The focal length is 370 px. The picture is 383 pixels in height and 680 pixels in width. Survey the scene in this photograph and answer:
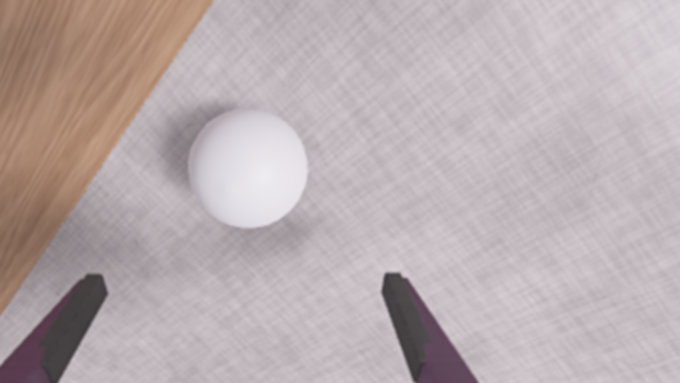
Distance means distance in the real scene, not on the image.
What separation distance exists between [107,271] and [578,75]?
0.728 feet

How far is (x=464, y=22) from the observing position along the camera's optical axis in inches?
5.16

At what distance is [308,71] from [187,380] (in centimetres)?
19.0

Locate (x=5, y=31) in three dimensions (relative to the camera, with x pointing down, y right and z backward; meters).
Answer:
(-0.069, -0.143, -0.138)

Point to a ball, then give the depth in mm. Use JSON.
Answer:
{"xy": [247, 167], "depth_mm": 111}

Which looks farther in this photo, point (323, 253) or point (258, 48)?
point (323, 253)

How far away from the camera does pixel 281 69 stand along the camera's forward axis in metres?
0.139

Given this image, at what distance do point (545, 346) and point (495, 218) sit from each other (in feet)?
0.220

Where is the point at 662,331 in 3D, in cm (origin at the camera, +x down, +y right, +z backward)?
(5.6, 12.5, -16.9)

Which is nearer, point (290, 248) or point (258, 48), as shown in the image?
point (258, 48)

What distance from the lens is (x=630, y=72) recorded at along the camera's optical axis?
13.5cm

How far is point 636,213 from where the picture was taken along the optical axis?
15.2 cm

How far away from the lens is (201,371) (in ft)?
0.667

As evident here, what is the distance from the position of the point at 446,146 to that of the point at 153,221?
13.5 centimetres

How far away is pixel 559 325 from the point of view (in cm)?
17.2

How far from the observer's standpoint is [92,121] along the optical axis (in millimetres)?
150

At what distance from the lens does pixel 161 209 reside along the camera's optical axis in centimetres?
16.5
